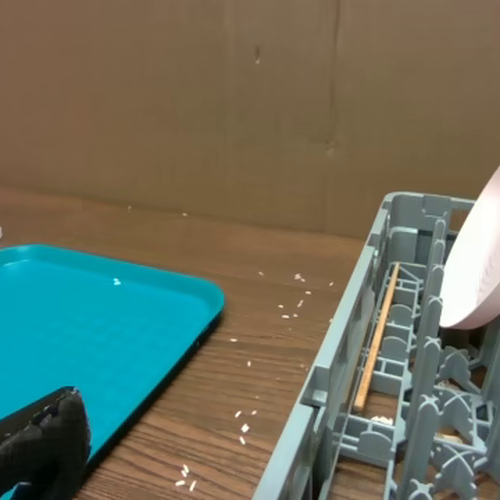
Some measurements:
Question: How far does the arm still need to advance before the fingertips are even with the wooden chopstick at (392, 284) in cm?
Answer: 35.1 cm

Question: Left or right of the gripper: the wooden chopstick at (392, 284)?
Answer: right

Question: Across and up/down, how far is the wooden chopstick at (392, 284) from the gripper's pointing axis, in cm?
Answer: 9.6 cm to the right; 16.4 cm down

